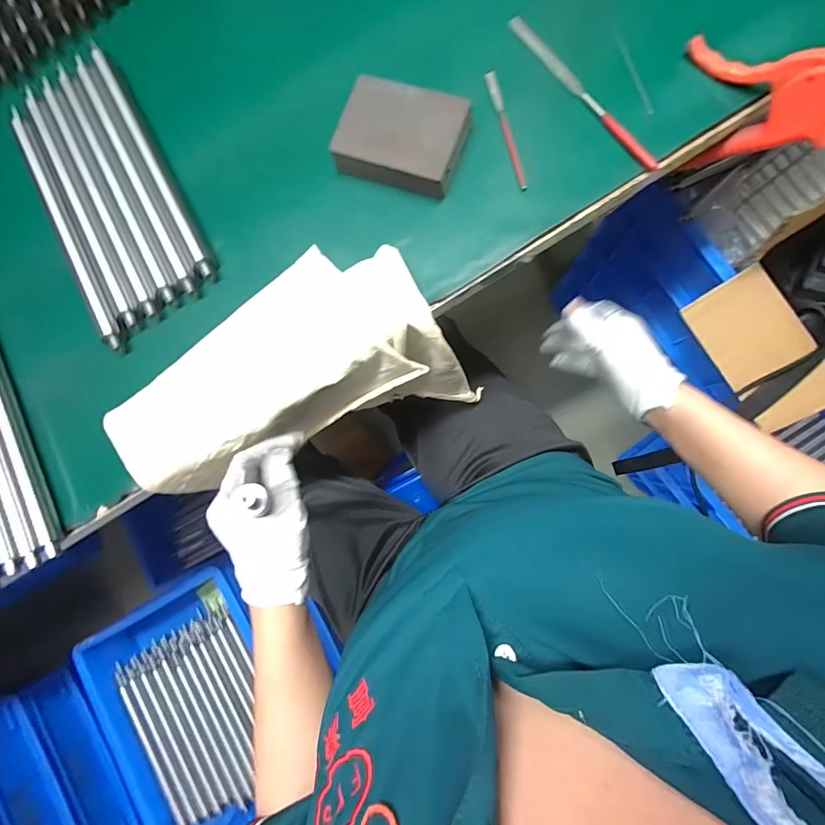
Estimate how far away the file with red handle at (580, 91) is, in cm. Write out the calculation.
Edge pixels: (511, 19), (655, 170)
Real size: about 16.5 cm
Size in pixels = sqrt((655 - 511)^2 + (170 - 19)^2) = 209 px
Focal length: about 390 px
Depth = focal length * real size / size in pixels = 390 * 16.5 / 209 = 30.8 cm
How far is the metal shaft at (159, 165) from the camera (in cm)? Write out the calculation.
Edge pixels: (91, 52), (212, 279)
Real size: about 23.0 cm
Size in pixels = sqrt((212 - 91)^2 + (279 - 52)^2) = 257 px
Depth = focal length * real size / size in pixels = 390 * 23.0 / 257 = 34.9 cm
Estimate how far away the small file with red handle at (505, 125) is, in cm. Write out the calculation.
Edge pixels: (488, 72), (525, 190)
Real size: about 10.0 cm
Size in pixels = sqrt((525 - 488)^2 + (190 - 72)^2) = 124 px
Depth = focal length * real size / size in pixels = 390 * 10.0 / 124 = 31.5 cm
